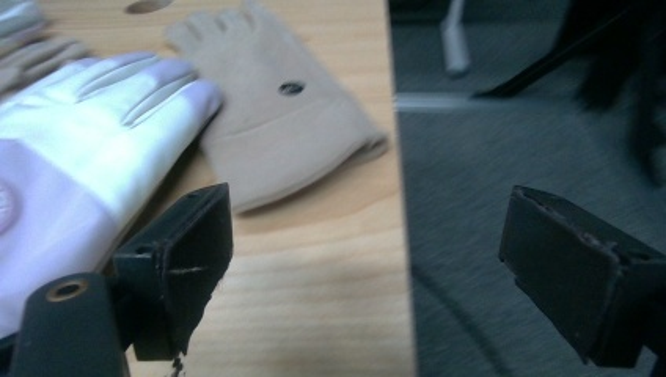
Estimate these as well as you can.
the spot at <613, 352>/the spot at <385, 106> closer to camera: the spot at <613, 352>
the spot at <184, 184> distance from viewpoint: 17 cm
estimated 3D distance, the spot at <385, 106> to the spot at <539, 299>: 14 cm
depth to the spot at <539, 299>: 8 cm
the spot at <415, 52> camera distance: 133 cm
the spot at <464, 275> distance from viewpoint: 75 cm
the spot at <596, 187> depth estimate: 87 cm
the spot at <464, 275> ↔ the spot at <415, 52> distance: 93 cm
